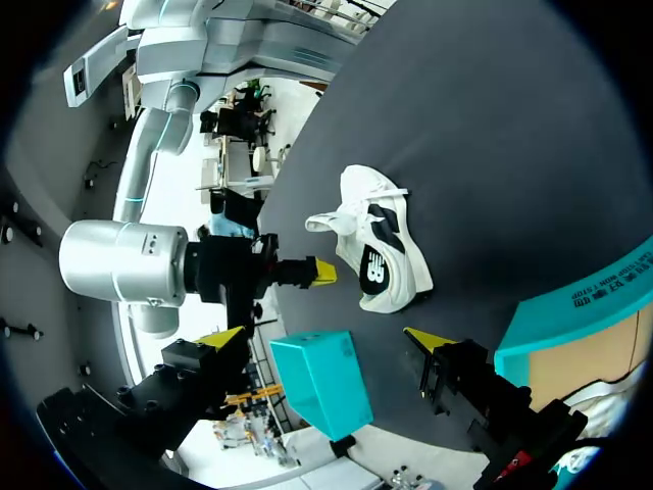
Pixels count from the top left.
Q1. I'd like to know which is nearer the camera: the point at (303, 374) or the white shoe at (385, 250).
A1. white shoe at (385, 250)

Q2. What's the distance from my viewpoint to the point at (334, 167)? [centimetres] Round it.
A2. 53

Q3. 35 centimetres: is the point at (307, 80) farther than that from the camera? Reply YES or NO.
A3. YES

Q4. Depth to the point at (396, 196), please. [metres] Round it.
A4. 0.35

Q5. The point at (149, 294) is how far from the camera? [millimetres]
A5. 167

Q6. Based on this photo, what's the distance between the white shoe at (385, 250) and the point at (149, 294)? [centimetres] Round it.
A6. 31

